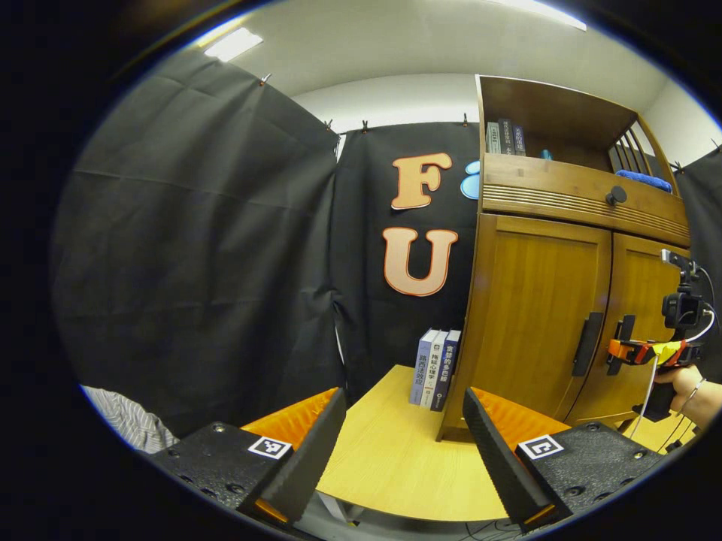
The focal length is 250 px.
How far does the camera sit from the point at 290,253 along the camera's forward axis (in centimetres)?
93.5

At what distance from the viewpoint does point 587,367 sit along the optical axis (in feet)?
0.824

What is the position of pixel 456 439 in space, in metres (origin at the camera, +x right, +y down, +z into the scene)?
(0.210, 0.483, 0.422)

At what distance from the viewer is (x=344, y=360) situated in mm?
1108

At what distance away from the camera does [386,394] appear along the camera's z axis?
0.694 m

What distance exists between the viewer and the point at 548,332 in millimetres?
323

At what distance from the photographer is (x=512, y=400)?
1.134 ft

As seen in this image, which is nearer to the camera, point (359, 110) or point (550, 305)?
point (550, 305)

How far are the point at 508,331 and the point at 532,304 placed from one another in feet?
0.234

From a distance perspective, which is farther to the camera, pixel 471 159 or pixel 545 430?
pixel 471 159

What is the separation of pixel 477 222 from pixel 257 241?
674 mm

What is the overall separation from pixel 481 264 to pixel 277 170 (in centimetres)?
79.3

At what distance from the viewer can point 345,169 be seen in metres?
1.149

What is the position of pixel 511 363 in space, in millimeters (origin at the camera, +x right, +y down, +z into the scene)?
(270, 200, 352)

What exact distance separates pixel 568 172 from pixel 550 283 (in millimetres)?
265

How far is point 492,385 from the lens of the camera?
1.199 ft

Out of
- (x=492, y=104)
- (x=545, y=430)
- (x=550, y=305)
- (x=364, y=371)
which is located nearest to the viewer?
(x=545, y=430)

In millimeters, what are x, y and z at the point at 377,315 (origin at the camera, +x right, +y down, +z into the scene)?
(71, 237, 1102)

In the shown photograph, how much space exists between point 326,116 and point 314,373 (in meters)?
1.601

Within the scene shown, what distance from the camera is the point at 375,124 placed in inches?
44.32

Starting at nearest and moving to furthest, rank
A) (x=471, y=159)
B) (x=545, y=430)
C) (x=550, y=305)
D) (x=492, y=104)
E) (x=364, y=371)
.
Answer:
(x=545, y=430) < (x=550, y=305) < (x=492, y=104) < (x=471, y=159) < (x=364, y=371)

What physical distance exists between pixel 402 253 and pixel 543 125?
836mm

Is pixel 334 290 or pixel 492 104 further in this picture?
pixel 334 290
